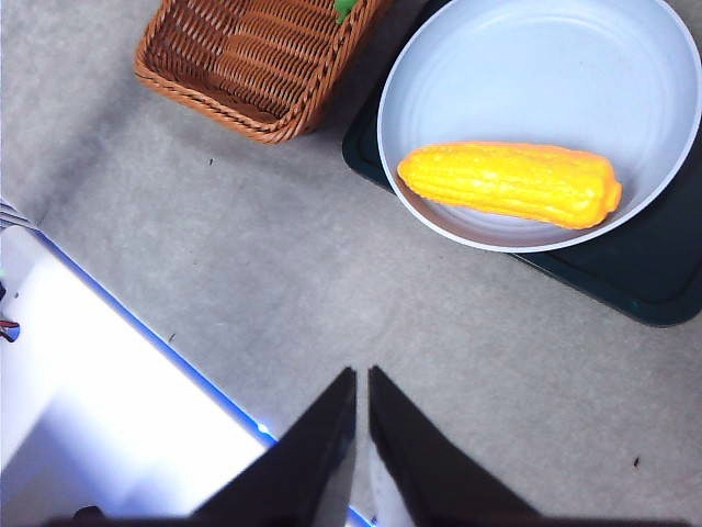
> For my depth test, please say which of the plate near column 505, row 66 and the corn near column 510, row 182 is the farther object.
plate
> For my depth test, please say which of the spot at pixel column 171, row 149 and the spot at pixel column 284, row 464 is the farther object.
spot at pixel column 171, row 149
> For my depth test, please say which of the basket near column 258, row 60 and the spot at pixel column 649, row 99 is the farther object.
basket near column 258, row 60
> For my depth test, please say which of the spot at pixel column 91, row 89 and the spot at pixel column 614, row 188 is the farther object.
spot at pixel column 91, row 89
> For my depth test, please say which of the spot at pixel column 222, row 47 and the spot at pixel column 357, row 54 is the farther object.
spot at pixel column 222, row 47
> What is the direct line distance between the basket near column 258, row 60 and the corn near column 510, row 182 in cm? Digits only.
26.5
